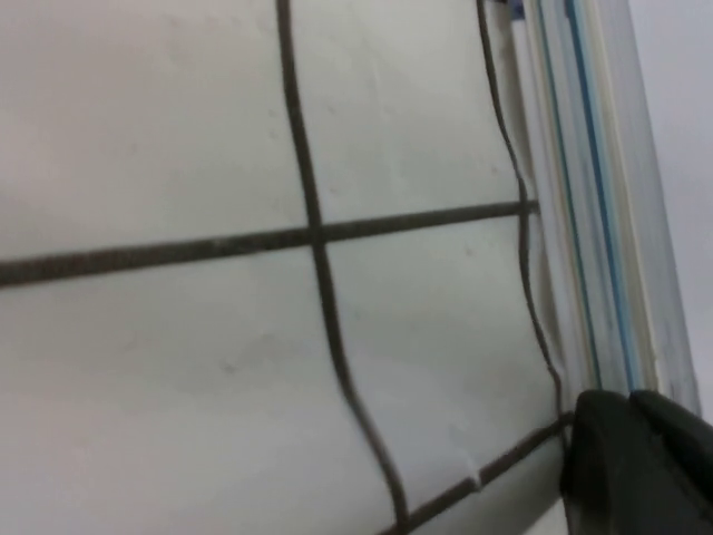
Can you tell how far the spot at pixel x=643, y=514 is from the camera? 7.6 cm
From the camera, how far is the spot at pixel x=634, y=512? 7.6 cm
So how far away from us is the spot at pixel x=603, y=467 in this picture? 9.1 cm
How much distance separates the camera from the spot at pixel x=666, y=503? 7.8 cm
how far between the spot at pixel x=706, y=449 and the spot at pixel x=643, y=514 2.1 cm
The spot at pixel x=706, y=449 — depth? 9.0 cm
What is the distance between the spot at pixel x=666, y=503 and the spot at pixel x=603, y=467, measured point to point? 1.3 cm
